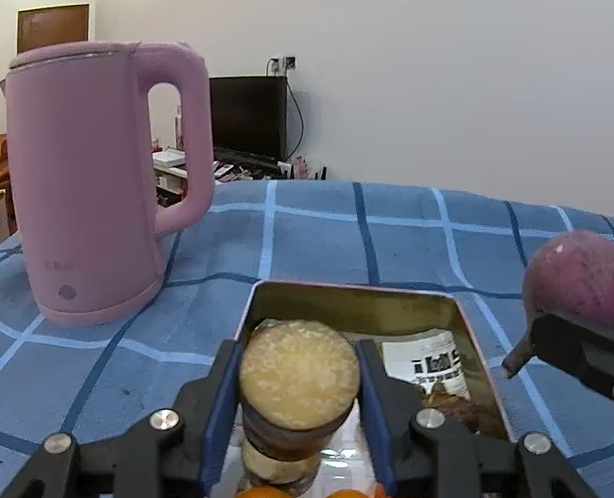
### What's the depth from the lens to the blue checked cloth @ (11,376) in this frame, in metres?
I'd say 0.20 m.

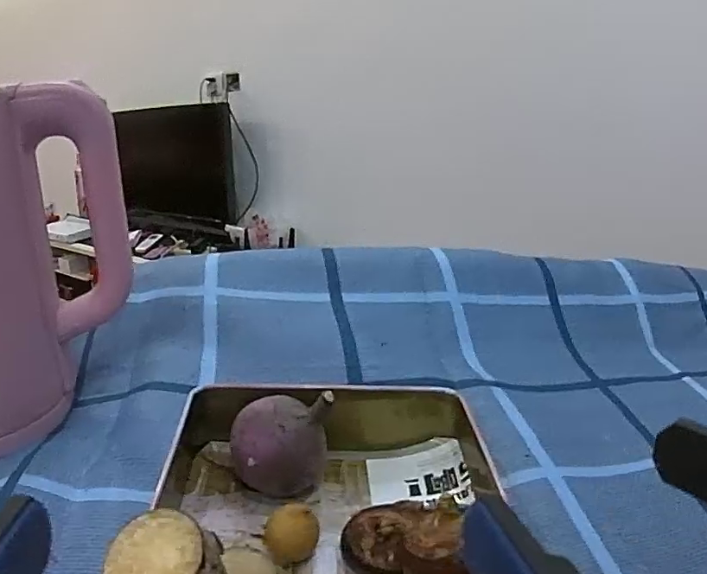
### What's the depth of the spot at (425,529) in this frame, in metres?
I'd say 0.19 m.

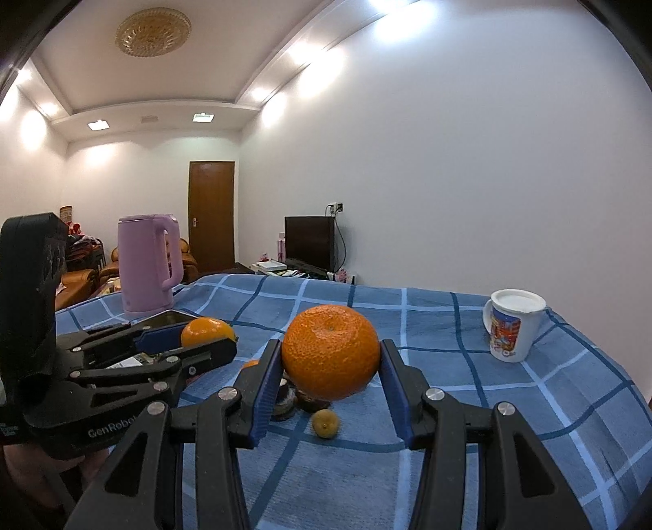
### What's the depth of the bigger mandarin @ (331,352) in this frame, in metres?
I'd say 0.10 m.

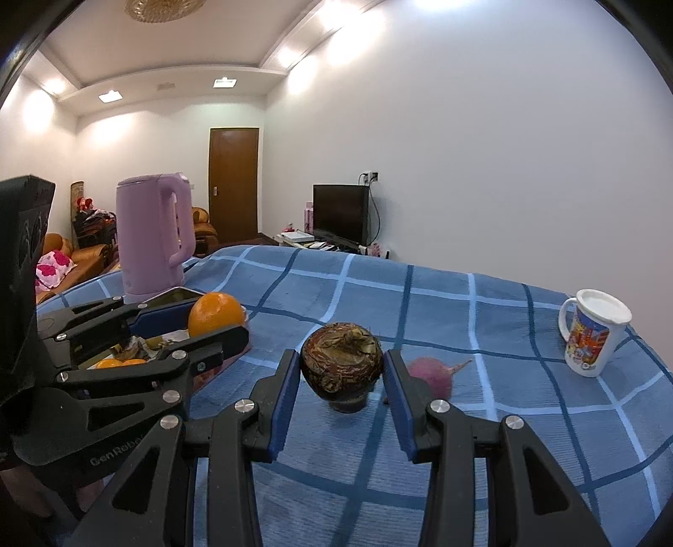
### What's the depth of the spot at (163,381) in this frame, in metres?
I'd say 0.09 m.

